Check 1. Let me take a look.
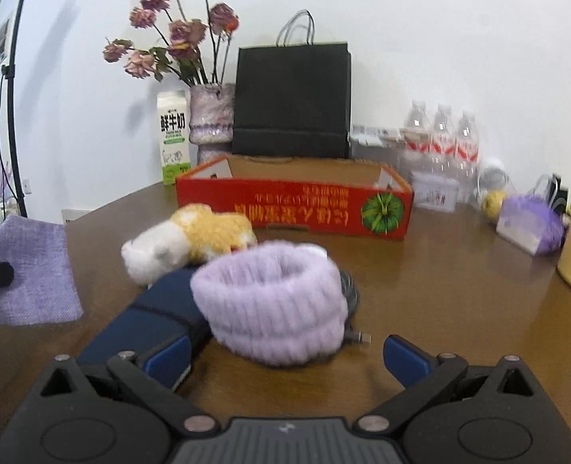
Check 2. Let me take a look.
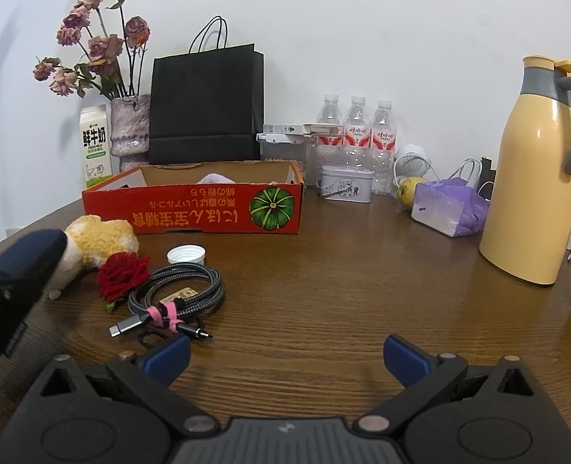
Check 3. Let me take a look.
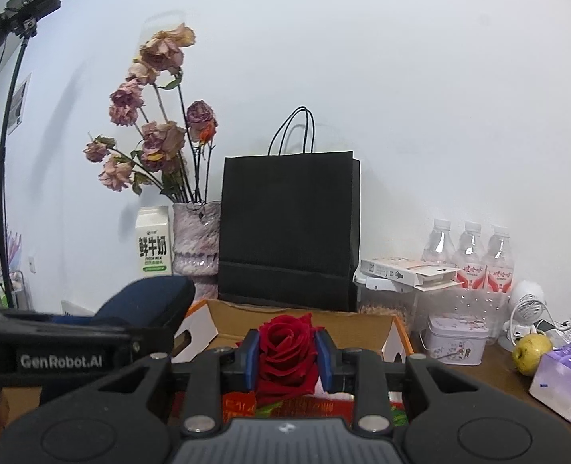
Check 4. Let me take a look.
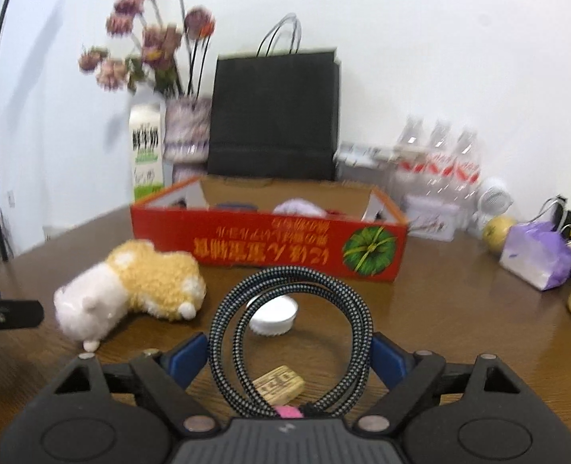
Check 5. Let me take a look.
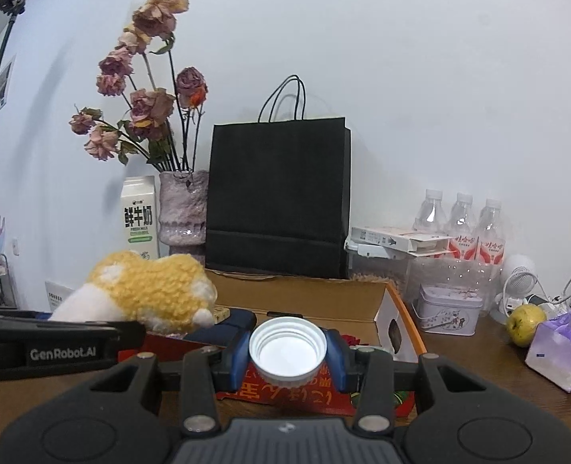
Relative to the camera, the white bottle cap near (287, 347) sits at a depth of 129 millimetres.
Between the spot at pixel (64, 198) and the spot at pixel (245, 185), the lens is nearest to the spot at pixel (245, 185).
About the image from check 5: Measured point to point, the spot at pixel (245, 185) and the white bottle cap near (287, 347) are 413 millimetres apart.
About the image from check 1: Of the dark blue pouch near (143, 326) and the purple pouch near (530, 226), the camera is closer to the dark blue pouch.
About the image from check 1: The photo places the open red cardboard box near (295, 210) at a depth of 389 millimetres.
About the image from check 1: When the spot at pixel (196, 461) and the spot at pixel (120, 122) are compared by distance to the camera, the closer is the spot at pixel (196, 461).
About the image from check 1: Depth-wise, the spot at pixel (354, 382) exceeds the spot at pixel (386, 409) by 113 millimetres.
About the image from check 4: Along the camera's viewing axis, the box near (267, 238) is 319 millimetres out.
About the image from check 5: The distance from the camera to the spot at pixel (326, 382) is 235 millimetres.
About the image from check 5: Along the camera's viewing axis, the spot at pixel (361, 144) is 543 millimetres out.
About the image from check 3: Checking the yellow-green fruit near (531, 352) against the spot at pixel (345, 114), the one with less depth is the yellow-green fruit near (531, 352).
